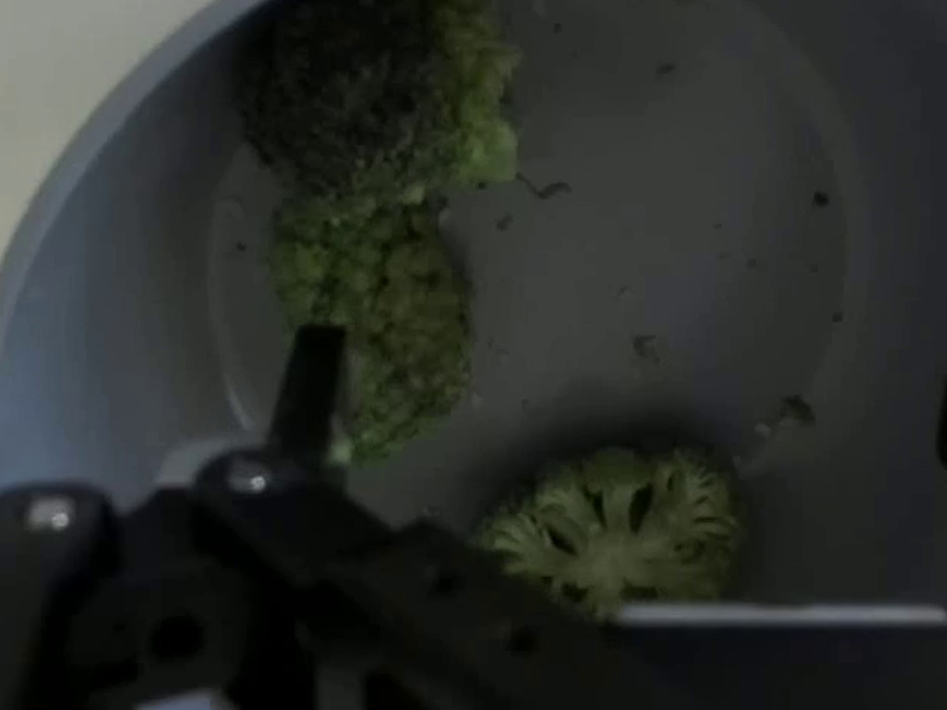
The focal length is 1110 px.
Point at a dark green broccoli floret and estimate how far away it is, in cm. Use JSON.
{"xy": [376, 76], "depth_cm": 20.7}
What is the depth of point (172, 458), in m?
0.252
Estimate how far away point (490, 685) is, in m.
0.080
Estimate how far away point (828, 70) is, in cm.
25.5
